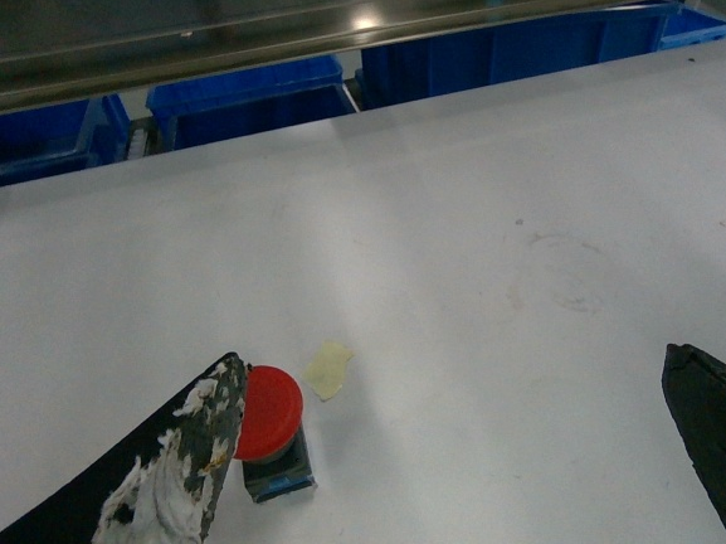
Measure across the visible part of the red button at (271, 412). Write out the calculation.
Actual size: about 3.5 cm
Edges: (264, 457), (279, 369)
Size in pixels = sqrt((279 - 264)^2 + (457 - 369)^2) = 89 px
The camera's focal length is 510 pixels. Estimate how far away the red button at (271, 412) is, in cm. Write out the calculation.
Distance from the camera = focal length * actual size / size in pixels = 510 * 3.5 / 89 = 20.1 cm
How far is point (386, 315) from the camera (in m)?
0.314
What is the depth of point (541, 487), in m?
0.247
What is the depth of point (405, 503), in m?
0.242
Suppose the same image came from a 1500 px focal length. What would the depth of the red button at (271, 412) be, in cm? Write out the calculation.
Distance from the camera = focal length * actual size / size in pixels = 1500 * 3.5 / 89 = 59.0 cm
